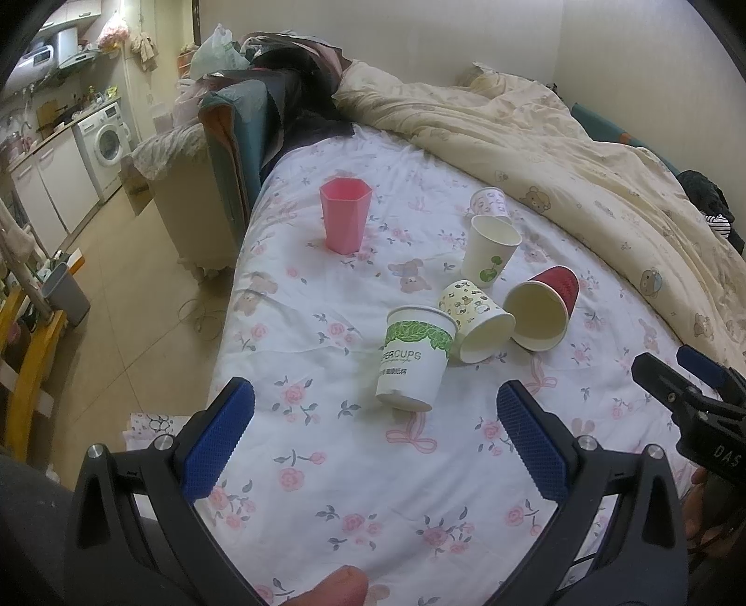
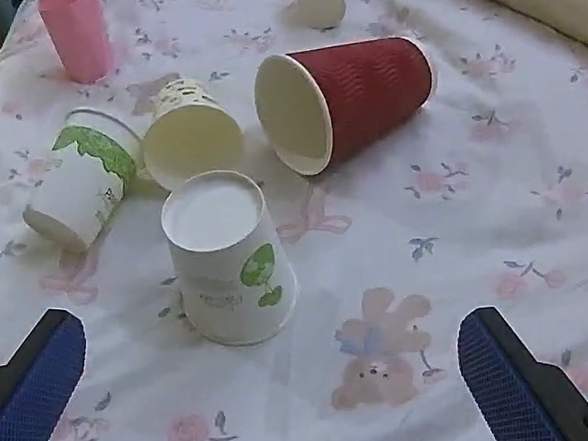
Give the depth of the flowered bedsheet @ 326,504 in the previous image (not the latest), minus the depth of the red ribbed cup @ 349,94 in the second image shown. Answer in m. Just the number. -0.144
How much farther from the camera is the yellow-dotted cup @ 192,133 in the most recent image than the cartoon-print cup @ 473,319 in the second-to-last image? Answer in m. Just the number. 0.078
